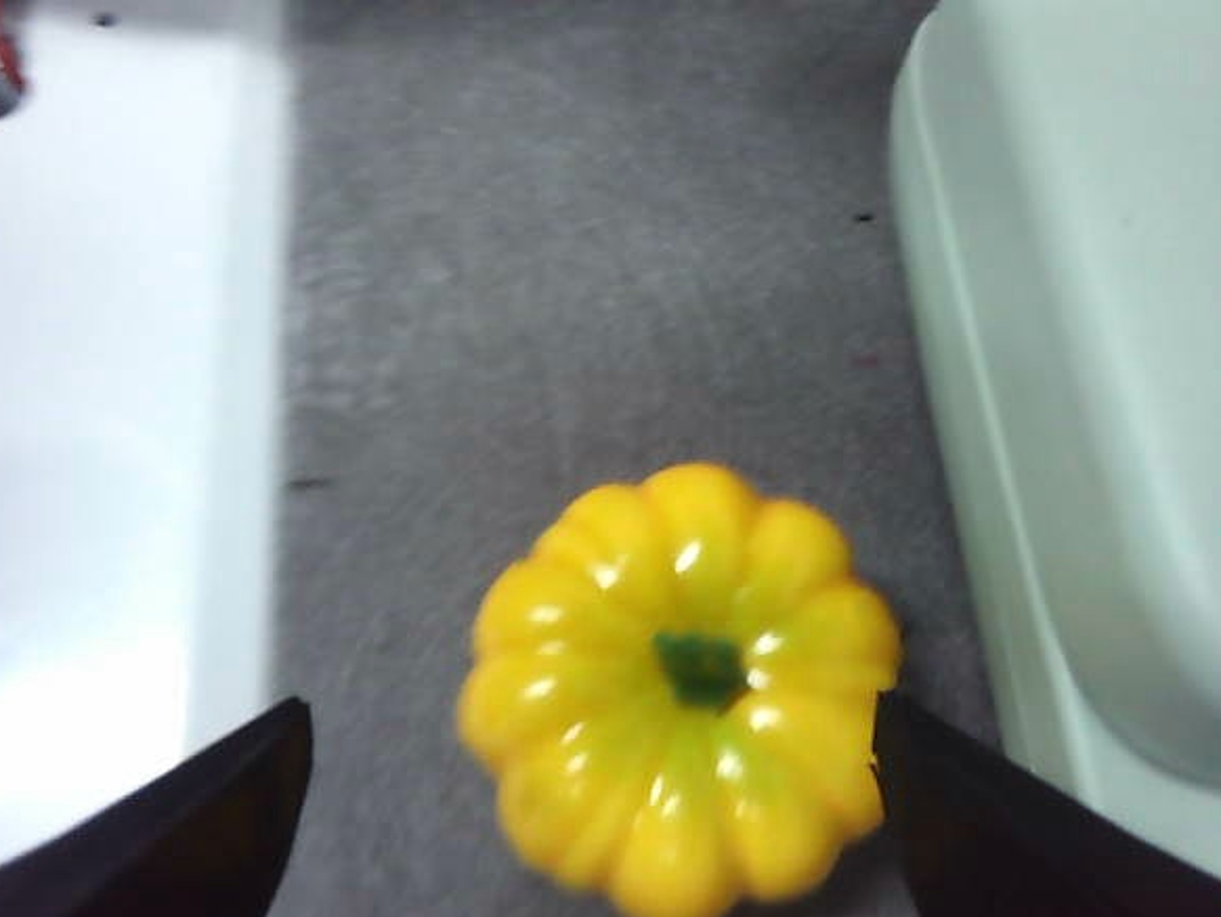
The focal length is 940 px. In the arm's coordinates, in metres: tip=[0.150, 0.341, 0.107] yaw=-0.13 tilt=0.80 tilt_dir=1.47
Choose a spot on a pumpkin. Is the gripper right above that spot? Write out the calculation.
Pumpkin: pixel (680, 680)
Spot straight below the gripper: (601, 766)
Offset right in the image ~ 0.013 m
Offset up in the image ~ 0.014 m
Image right, in the arm's axes = (cos(yaw), sin(yaw)) = (cos(-0.13), sin(-0.13)) = (0.992, -0.130)
Image up, in the arm's axes = (-sin(yaw), cos(yaw)) = (0.130, 0.992)
Move = offset right * image right + offset up * image up = 0.013 * (0.992, -0.130) + 0.014 * (0.130, 0.992) = (0.015, 0.012) m
Target = tip + move = (0.150, 0.341) + (0.015, 0.012) = (0.165, 0.353) m
Length of the move = sqrt(0.015**2 + 0.012**2) = 0.019 m
Lined up (within 0.02 m)? 0.019 < 0.02, so yes
